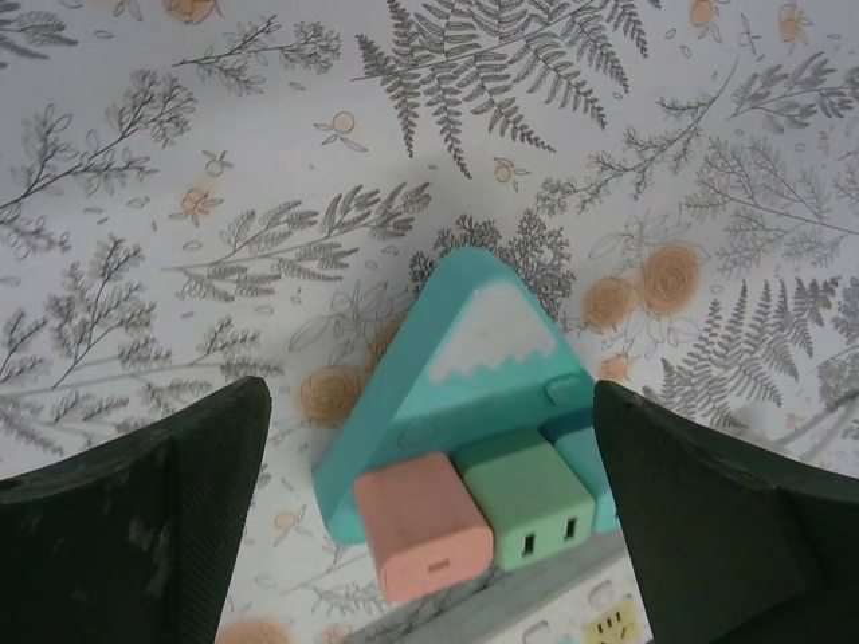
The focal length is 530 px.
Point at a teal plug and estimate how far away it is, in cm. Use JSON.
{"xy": [534, 506], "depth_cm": 19.2}
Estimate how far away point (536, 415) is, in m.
0.227
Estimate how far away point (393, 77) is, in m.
0.209
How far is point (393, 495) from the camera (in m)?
0.196
